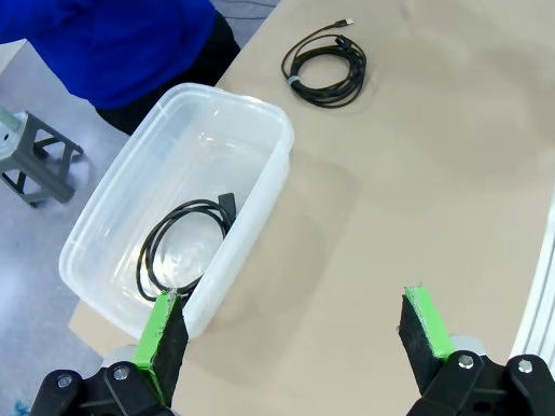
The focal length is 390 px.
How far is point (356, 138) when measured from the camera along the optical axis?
58.8cm

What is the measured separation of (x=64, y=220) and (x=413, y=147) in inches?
68.98

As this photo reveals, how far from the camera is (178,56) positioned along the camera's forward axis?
77.3 centimetres

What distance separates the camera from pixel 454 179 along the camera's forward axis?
530 millimetres

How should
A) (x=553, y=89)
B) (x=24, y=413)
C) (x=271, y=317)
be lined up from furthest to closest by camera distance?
(x=24, y=413) → (x=553, y=89) → (x=271, y=317)

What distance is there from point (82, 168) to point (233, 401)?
5.757ft

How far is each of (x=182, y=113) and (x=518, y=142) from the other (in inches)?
20.79

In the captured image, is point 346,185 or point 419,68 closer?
point 346,185

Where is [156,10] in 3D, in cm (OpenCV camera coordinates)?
(-23.4, -37.6, 65.9)

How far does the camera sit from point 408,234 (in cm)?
51.2

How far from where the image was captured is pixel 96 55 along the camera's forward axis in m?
0.645

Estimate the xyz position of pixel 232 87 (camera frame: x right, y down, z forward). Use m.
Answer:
(-0.082, -0.215, 0.678)

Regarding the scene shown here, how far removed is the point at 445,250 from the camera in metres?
0.493

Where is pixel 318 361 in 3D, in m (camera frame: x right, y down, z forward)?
(0.051, 0.195, 0.468)

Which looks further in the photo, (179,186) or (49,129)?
(49,129)

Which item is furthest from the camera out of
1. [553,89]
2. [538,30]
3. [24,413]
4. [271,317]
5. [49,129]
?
[49,129]

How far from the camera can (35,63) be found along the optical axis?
7.843 ft

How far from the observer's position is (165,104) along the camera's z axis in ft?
1.773

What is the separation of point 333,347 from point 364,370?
0.163 ft

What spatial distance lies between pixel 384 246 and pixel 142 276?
347 millimetres

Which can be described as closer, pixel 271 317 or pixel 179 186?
pixel 271 317

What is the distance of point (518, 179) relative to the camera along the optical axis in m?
0.509

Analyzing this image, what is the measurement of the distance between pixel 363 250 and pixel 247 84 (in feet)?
1.190
